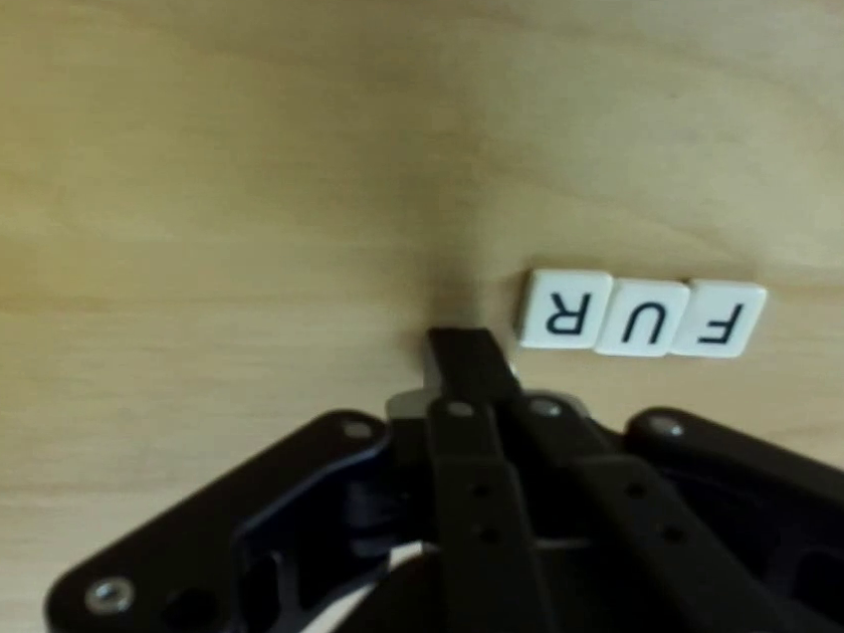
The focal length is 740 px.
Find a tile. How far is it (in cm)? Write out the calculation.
Location: (650, 300)
Endpoints: (631, 356), (655, 280)
Span in the image = √((655 − 631)² + (356 − 280)²) = 80 px
Physical span ≈ 1.9 cm
Distance = focal length × physical span ÷ span in the image = 740 × 1.9 ÷ 80 = 17.6 cm
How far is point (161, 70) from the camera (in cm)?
13.7
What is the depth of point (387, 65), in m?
0.140
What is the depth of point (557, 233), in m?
0.160
